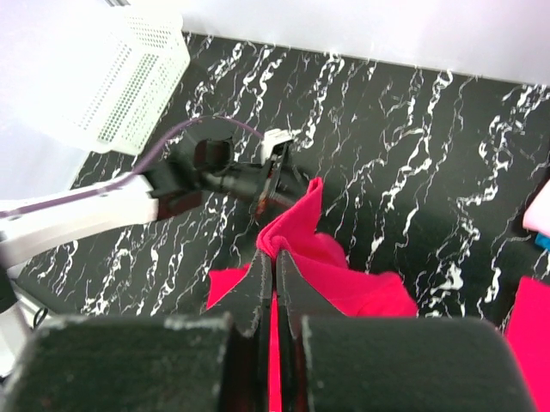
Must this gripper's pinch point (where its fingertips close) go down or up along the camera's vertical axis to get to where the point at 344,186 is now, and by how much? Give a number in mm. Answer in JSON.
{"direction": "up", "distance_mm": 61}

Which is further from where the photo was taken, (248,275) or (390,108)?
(390,108)

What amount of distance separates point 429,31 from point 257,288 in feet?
1.98

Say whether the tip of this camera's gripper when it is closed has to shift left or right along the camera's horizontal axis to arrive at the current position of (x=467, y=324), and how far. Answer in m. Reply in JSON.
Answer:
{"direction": "right", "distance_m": 0.021}

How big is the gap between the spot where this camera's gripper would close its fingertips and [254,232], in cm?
48.7

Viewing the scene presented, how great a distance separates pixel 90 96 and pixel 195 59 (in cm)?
28.0

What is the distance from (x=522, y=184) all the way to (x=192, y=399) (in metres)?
0.63

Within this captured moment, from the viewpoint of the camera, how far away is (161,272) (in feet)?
2.20

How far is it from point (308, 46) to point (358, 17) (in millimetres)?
153

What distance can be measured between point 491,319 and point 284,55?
630 millimetres

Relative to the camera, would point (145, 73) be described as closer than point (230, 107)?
No

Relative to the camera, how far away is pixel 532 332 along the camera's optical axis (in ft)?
1.41

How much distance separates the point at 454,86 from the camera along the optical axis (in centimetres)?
59.8

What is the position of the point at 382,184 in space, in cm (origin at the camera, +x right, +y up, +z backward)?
(18.2, 4.3, -58.6)

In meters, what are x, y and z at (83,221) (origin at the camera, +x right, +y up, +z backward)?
(-0.239, -0.014, -0.411)

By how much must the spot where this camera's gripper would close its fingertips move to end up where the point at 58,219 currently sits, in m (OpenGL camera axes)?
(-0.256, 0.008, -0.242)

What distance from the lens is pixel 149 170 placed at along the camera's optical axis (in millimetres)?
482

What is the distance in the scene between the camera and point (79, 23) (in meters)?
0.77

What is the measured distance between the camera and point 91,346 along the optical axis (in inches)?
1.27

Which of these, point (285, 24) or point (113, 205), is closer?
point (113, 205)

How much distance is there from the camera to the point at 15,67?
69.7cm

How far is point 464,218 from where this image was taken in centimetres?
53.0

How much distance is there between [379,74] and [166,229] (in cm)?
52.8

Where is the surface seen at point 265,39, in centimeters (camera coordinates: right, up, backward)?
(-3.0, 38.2, -75.3)

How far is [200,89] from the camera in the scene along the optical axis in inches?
30.67

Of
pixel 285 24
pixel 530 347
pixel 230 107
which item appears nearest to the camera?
pixel 530 347

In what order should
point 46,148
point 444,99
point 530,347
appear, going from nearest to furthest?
point 530,347, point 444,99, point 46,148
